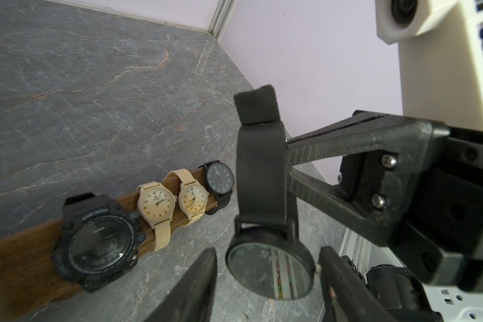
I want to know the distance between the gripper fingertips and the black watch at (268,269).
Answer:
about 15 mm
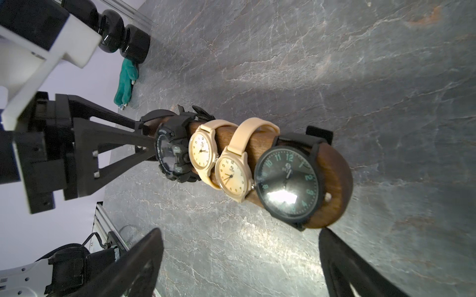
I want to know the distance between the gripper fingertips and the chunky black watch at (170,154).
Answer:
about 102 mm
